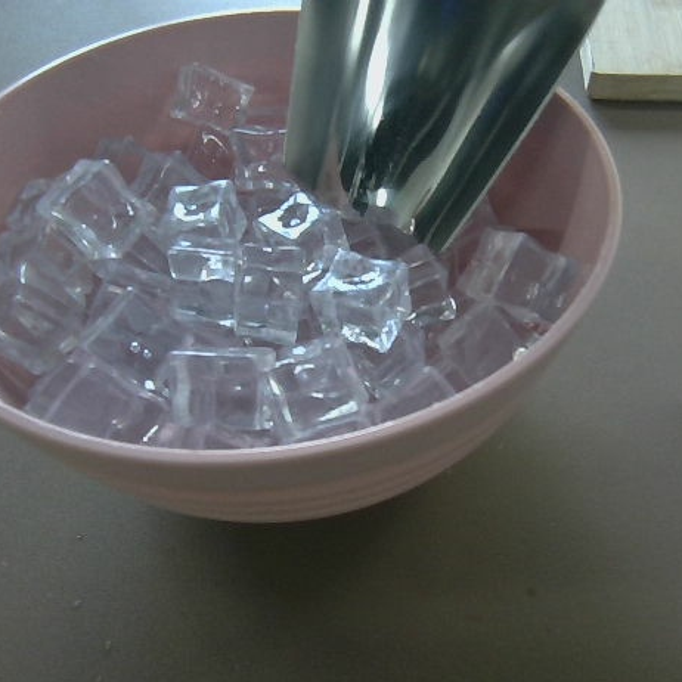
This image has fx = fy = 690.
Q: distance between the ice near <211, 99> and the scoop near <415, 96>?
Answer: around 9.4cm
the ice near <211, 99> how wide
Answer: around 2.5cm
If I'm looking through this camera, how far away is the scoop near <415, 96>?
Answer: around 20.3cm
